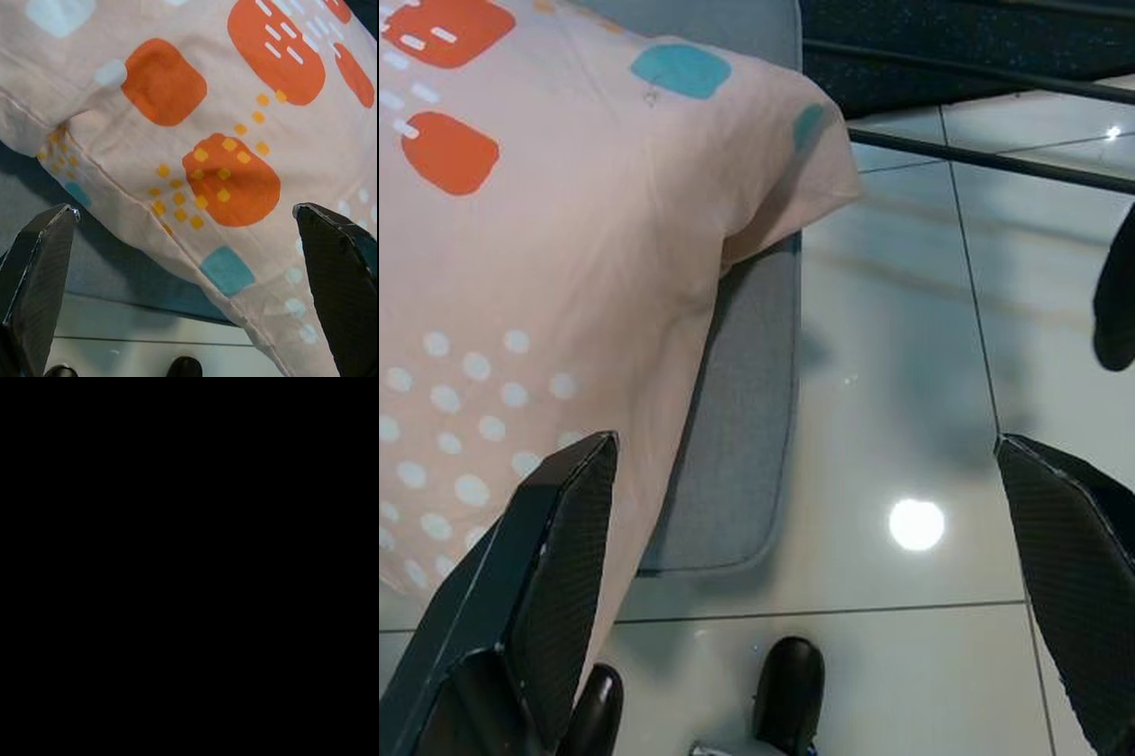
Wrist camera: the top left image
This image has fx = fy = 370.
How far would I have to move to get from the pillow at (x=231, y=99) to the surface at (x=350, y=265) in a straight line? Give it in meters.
0.207
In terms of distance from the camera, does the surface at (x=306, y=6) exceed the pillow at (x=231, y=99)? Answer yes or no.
yes
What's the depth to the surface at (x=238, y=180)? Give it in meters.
0.272
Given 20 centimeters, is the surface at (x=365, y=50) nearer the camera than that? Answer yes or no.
no
